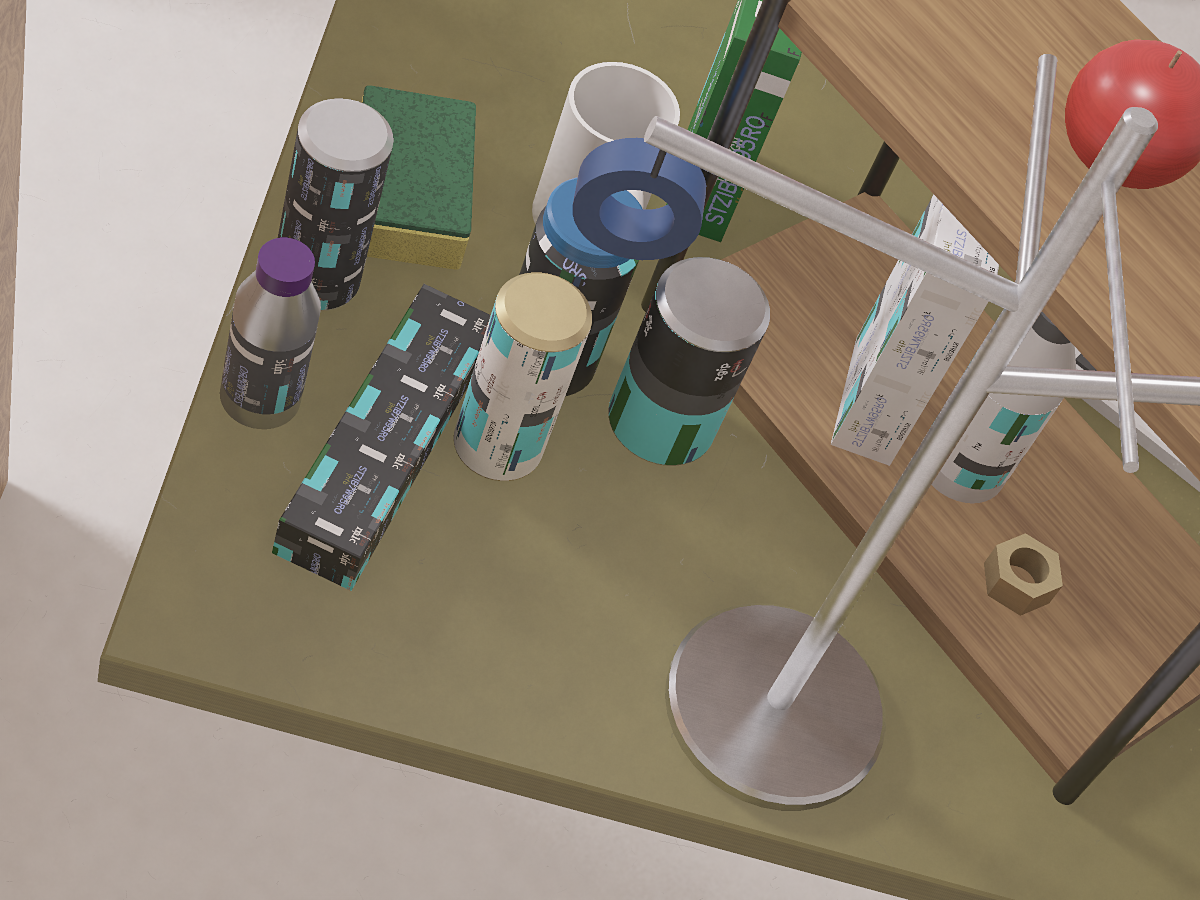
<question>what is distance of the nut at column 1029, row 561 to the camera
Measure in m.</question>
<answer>1.32</answer>
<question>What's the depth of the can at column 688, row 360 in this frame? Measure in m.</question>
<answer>1.25</answer>
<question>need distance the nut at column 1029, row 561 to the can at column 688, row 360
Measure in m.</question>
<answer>0.25</answer>
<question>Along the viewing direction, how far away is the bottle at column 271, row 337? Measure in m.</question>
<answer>1.21</answer>
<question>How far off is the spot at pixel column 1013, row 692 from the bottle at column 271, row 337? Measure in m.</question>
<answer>0.46</answer>
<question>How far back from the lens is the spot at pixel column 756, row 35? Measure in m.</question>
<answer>1.21</answer>
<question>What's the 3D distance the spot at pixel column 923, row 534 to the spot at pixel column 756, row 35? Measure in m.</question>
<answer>0.32</answer>
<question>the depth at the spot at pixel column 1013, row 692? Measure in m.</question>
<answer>1.28</answer>
